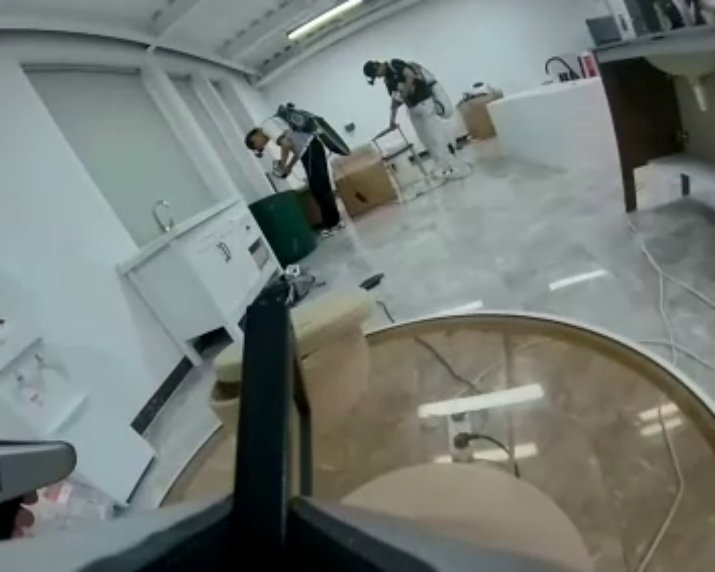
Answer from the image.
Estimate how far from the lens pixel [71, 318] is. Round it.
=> roughly 1.07 m
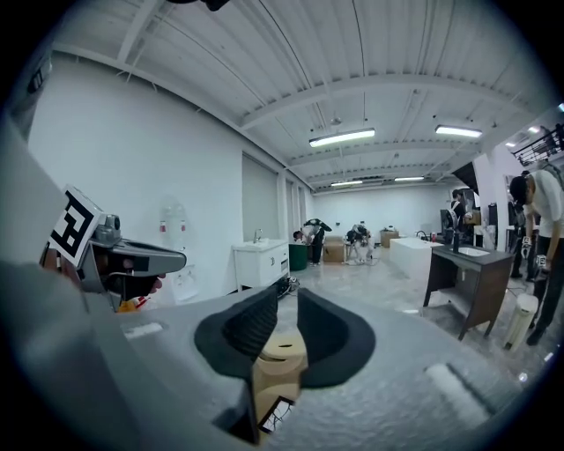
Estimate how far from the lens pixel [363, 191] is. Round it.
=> roughly 4.94 m
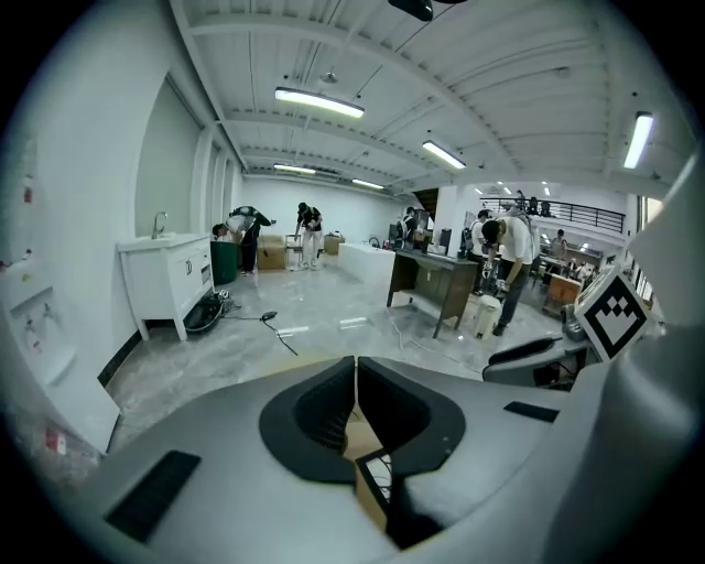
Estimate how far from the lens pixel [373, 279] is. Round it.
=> roughly 3.14 m
